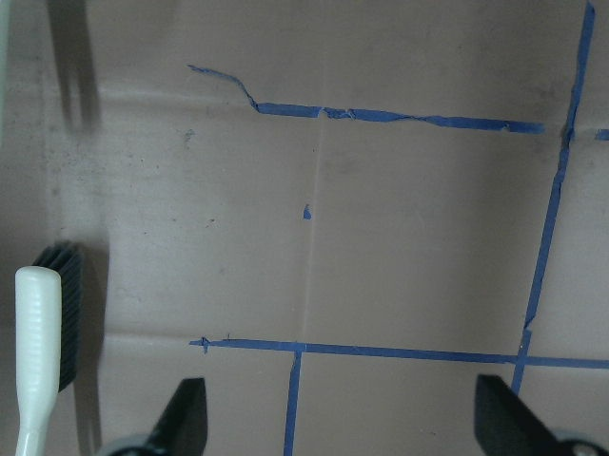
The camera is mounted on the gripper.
Prompt: gripper to the brush handle at pixel (36, 284): go left or go right?
Response: Left

